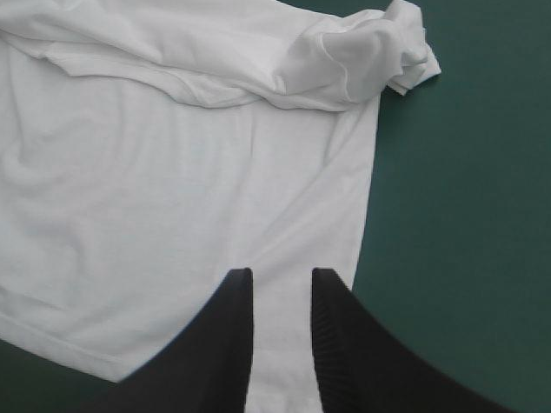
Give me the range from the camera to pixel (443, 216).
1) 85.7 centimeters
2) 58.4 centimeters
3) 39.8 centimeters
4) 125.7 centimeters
3)
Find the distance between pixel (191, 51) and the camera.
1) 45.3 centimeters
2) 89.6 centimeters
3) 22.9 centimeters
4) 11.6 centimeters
1)
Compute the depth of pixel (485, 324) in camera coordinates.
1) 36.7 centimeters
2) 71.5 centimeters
1)
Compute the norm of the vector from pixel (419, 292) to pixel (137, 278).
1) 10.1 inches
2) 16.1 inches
1)
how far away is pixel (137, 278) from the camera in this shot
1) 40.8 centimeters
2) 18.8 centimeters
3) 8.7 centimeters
1)
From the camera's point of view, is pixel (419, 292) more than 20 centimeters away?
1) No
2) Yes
2)
